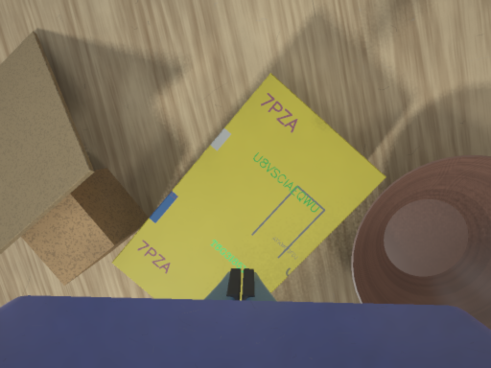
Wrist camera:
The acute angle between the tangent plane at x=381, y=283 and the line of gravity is 39 deg.
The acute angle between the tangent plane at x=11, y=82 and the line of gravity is 62 deg.
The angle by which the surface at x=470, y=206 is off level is 50 deg.
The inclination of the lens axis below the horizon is 80 deg.
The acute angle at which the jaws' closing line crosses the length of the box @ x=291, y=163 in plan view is 50 deg.
